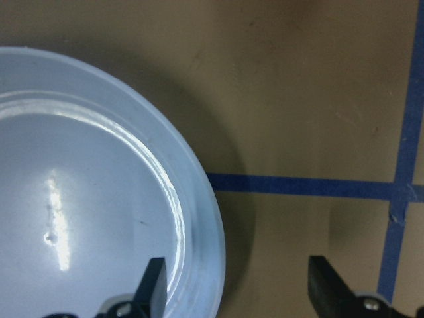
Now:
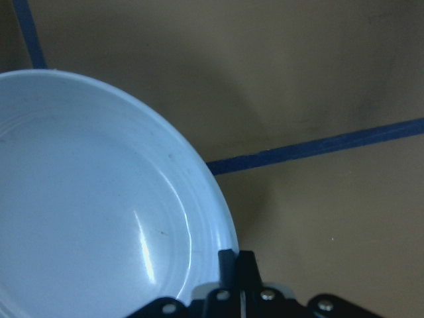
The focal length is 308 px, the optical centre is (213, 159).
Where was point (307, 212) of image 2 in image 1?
out of view
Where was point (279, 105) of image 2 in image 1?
out of view
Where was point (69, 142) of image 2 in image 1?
out of view
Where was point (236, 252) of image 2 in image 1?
on the gripper
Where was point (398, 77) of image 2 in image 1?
out of view
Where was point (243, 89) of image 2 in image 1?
out of view
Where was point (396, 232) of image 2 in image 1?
out of view
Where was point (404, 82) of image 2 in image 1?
out of view
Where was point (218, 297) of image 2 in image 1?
on the gripper
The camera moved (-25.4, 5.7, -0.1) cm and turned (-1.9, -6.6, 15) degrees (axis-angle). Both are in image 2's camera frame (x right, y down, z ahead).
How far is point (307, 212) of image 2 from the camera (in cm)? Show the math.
Match in image 1: out of view, so can't triangulate
Depth by eye: about 20.9 cm
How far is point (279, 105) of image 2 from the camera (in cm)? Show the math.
Match in image 1: out of view, so can't triangulate
Depth by eye: about 19.7 cm
